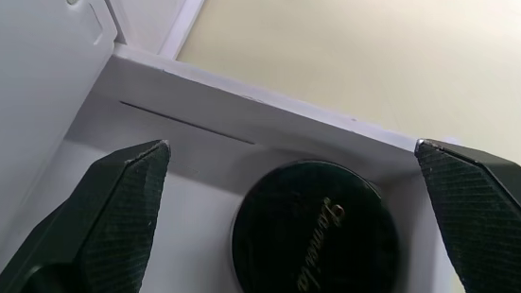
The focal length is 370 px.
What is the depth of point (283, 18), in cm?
18.9
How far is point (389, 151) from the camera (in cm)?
11.1
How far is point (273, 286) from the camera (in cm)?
9.8
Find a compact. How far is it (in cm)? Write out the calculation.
Location: (315, 244)
Edges: (232, 249), (398, 249)
Size in the image = 398 - 232 = 166 px
True size ~ 4.7 cm
Depth = focal length * true size / size in the image = 370 * 4.7 / 166 = 10.5 cm
